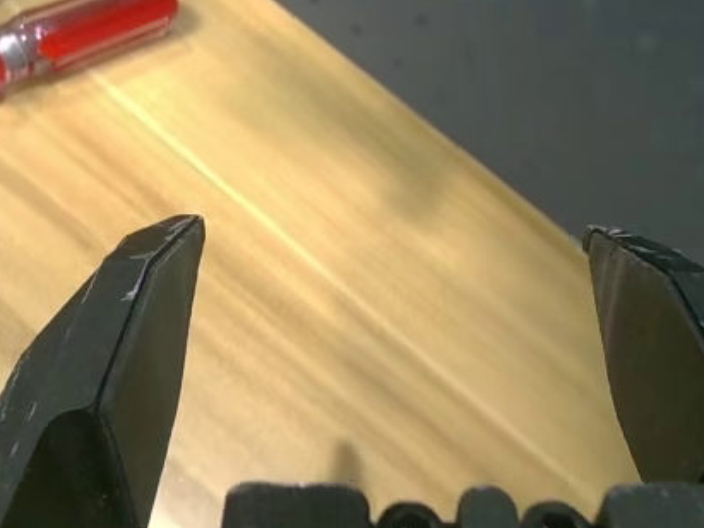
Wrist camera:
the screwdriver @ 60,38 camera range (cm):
24
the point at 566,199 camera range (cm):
29
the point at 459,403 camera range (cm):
23
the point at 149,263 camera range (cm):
10
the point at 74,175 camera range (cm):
23
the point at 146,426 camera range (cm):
10
